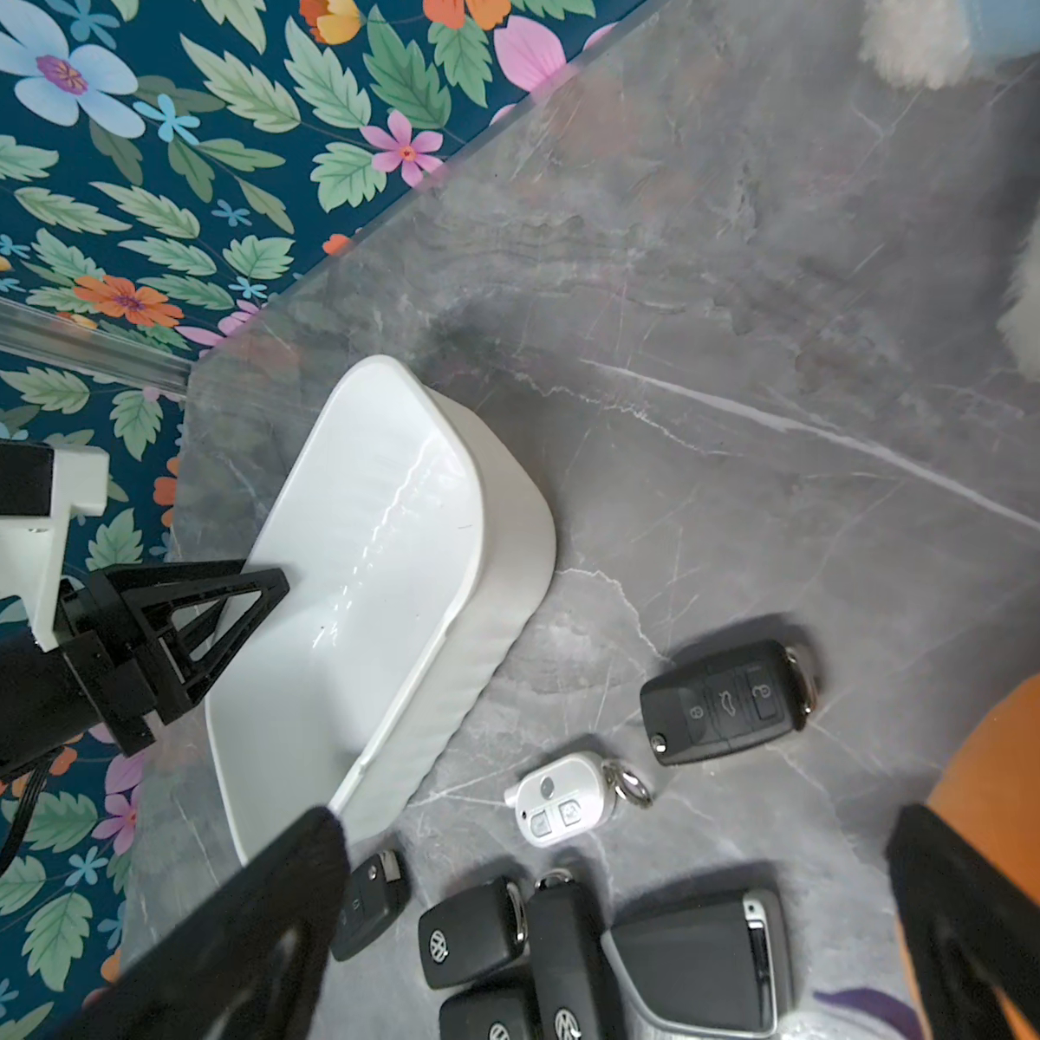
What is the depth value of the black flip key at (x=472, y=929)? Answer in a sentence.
It's 27.1 cm away.
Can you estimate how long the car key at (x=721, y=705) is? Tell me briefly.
Looks like 6.6 cm.
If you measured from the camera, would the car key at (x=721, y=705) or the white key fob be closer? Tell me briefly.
Should be the car key.
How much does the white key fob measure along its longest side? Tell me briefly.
Probably 5.5 cm.
